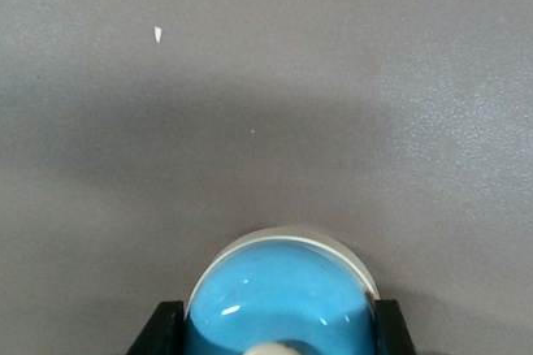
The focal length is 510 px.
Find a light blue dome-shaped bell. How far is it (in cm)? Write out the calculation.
Position in the image: (280, 336)
Opposite edges: (187, 333), (374, 341)
Size in the image = sqrt((374 - 187)^2 + (341 - 333)^2) = 187 px
Physical size: about 5.3 cm
Depth = focal length * physical size / size in the image = 510 * 5.3 / 187 = 14.5 cm
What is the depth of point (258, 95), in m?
0.167
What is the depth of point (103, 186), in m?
0.170
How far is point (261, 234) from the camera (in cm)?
16.1
